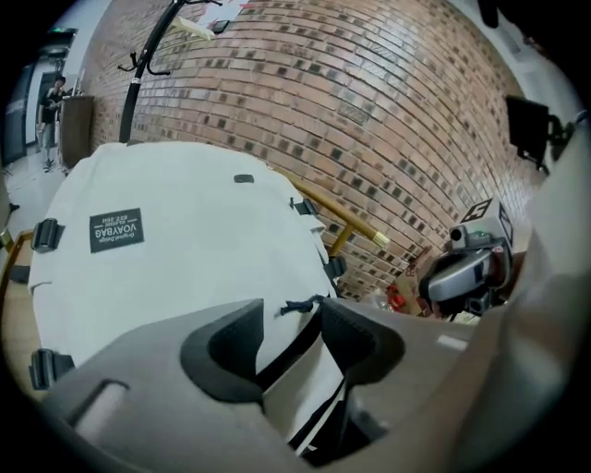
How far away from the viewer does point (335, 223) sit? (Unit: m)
0.66 m
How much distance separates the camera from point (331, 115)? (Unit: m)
0.45 m
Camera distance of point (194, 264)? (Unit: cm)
9 cm
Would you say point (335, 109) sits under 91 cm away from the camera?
Yes
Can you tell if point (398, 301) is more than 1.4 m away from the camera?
No
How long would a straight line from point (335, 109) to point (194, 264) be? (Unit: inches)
26 in
